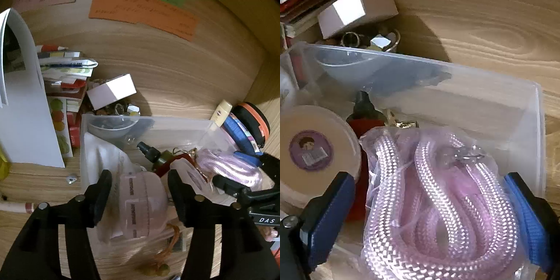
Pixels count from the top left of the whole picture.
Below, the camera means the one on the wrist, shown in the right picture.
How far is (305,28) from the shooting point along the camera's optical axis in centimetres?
22.0

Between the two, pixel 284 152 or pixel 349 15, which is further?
pixel 349 15

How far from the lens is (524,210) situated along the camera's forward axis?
89 mm

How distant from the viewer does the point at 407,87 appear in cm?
21.0

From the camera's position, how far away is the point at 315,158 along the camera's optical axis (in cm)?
12.9

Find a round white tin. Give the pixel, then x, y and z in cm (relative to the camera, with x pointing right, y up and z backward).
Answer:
[309,147], at (-6.9, -0.6, -12.9)

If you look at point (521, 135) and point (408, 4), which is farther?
point (408, 4)

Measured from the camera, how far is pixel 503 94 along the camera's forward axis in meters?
0.17

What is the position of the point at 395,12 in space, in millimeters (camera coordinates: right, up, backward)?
(-31, 159, -250)

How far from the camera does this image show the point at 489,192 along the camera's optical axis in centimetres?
10.5

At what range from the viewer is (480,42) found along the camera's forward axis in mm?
250

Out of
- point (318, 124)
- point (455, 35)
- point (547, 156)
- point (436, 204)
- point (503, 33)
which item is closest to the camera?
point (436, 204)

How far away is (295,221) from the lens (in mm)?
74

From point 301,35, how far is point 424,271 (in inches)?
10.47

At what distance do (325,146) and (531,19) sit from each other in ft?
0.79

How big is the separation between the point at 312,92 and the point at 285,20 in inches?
3.78

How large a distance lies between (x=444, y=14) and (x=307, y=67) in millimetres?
176

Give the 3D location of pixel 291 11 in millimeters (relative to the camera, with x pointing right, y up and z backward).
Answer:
(-144, 137, -188)
